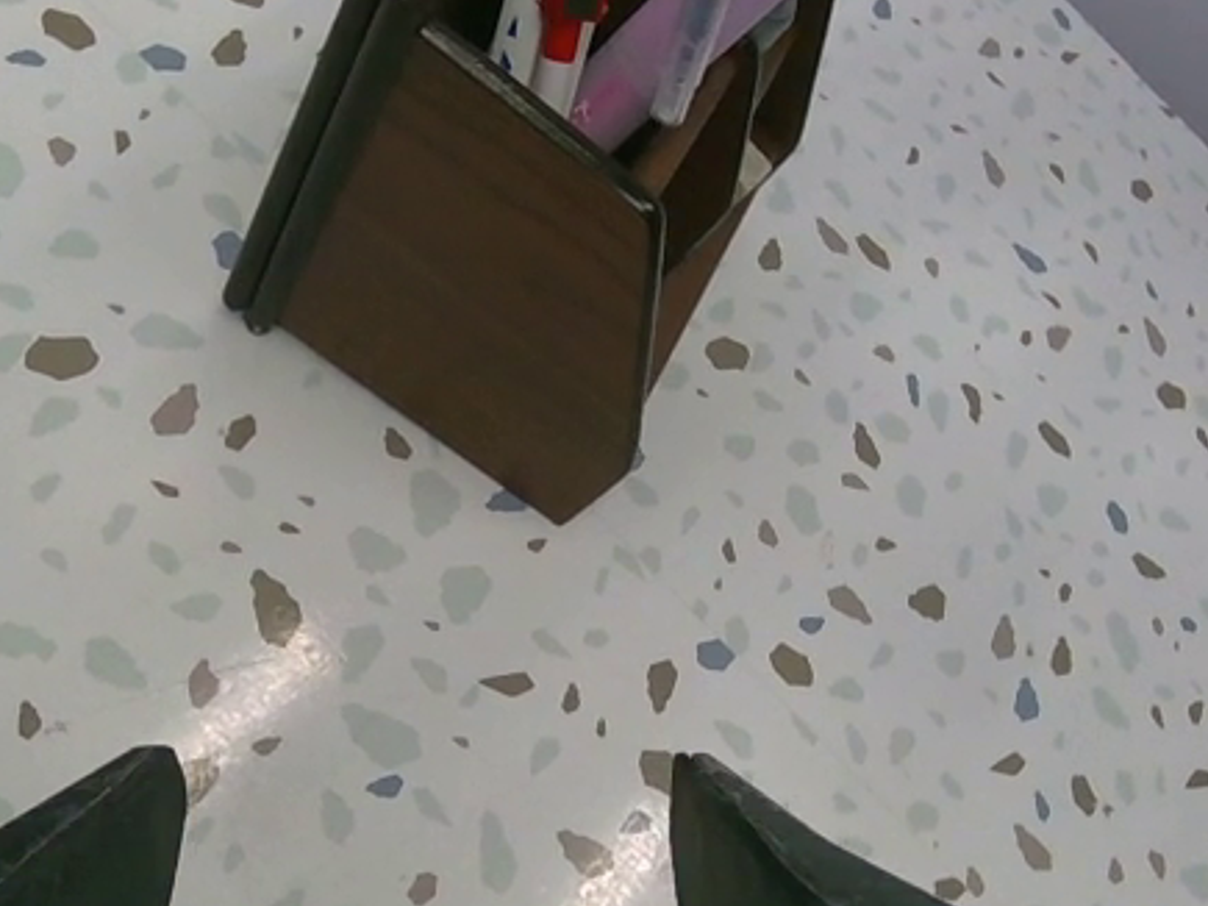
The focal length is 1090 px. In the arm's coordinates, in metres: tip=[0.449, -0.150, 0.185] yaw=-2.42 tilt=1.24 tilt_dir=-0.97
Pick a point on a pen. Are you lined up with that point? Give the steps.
Pen: pixel (523, 9)
Going straight down, the gripper lands at: (242, 902)
Offset right in the image ≈ 0.037 m
Offset up in the image ≈ 0.210 m
Image right, in the arm's axes = (cos(yaw), sin(yaw)) = (cos(-2.42), sin(-2.42)) = (-0.751, -0.661)
Image up, in the arm's axes = (-sin(yaw), cos(yaw)) = (0.661, -0.751)
Move = offset right × image right + offset up × image up = 0.037 × (-0.751, -0.661) + 0.210 × (0.661, -0.751) = (0.111, -0.182) m
Goal = tip + move = (0.449, -0.150) + (0.111, -0.182) = (0.560, -0.332) m
Length of the move = √(0.111² + (-0.182)²) = 0.213 m
Lined up (within 0.02 m)? 0.213 ≥ 0.02, so no
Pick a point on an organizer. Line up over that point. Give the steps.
Organizer: pixel (504, 273)
Going straight down, the gripper lands at: (242, 902)
Offset right in the image ≈ 0.045 m
Offset up in the image ≈ 0.156 m
Image right, in the arm's axes = (cos(yaw), sin(yaw)) = (cos(-2.42), sin(-2.42)) = (-0.751, -0.661)
Image up, in the arm's axes = (-sin(yaw), cos(yaw)) = (0.661, -0.751)
Move = offset right × image right + offset up × image up = 0.045 × (-0.751, -0.661) + 0.156 × (0.661, -0.751) = (0.069, -0.147) m
Goal = tip + move = (0.449, -0.150) + (0.069, -0.147) = (0.518, -0.297) m
Length of the move = √(0.069² + (-0.147)²) = 0.162 m
Lined up already (within 0.02 m)? 0.162 ≥ 0.02, so no
